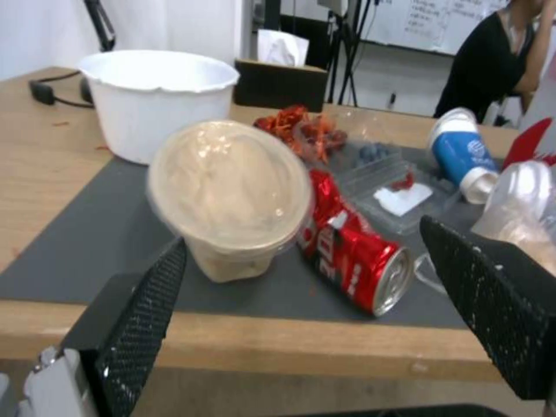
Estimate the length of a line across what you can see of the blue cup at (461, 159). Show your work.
Real span ≈ 8.0 cm
Edges: (440, 169), (486, 148)
Apparent span = √((486 - 440)² + (169 - 148)²) = 51 px
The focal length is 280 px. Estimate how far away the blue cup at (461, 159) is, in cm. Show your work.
Distance from the camera = focal length · real span / apparent span = 280 · 8.0 / 51 = 43.9 cm
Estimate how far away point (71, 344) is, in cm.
7.1
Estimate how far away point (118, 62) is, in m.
0.472
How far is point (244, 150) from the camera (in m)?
0.332
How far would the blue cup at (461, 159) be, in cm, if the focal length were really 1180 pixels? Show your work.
Distance from the camera = focal length · real span / apparent span = 1180 · 8.0 / 51 = 185.1 cm
